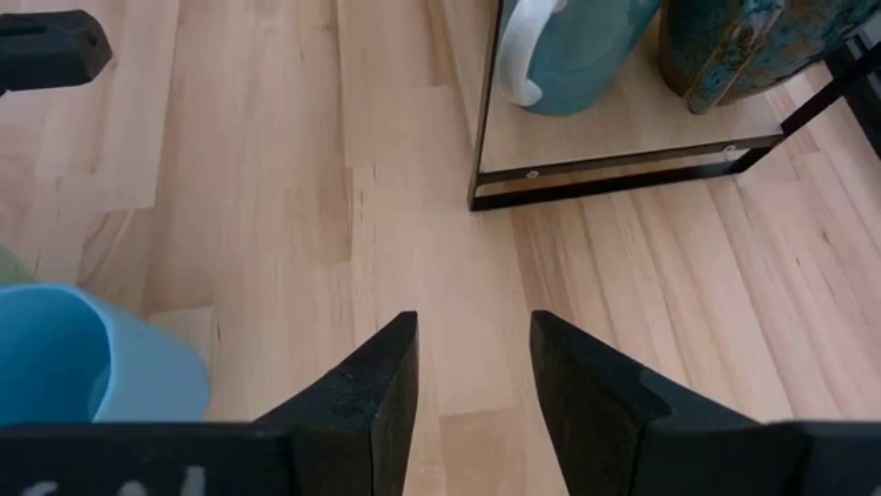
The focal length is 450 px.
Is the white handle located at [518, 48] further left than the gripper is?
no
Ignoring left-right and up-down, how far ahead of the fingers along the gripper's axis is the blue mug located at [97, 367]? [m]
0.125 m
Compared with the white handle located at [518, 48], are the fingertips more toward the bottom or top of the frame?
bottom
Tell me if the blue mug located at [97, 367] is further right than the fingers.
no
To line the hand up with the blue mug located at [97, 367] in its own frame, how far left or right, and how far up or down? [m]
0.214 m left, 0.100 m down
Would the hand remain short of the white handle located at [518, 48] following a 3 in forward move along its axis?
yes
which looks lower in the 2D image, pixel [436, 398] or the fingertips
pixel [436, 398]
